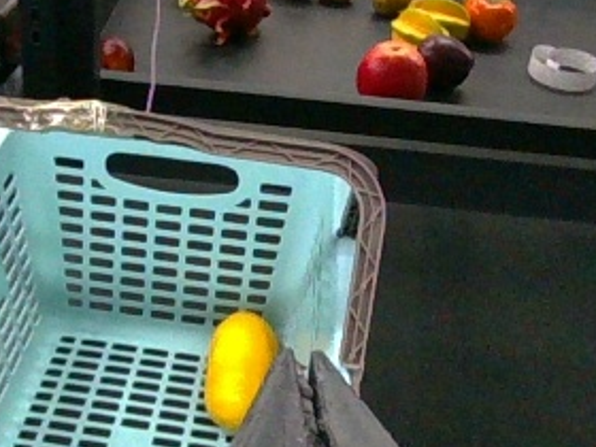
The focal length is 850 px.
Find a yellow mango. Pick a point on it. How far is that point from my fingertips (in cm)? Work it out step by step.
Where the fingertips would meet: pixel (296, 370), depth ≈ 10.2 cm
Yellow mango: pixel (239, 362), depth ≈ 66.2 cm
Ahead = object depth − fingertip depth = 66.2 − 10.2 = 56.0 cm
Right of the fingertips ≈ 1.3 cm
Down from the fingertips ≈ 9.5 cm
Distance = √(ahead² + right² + down²) = √(56.0² + 1.3² + 9.5²) = 56.8 cm
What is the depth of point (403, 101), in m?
1.05
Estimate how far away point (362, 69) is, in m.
1.18
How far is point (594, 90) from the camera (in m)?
1.28
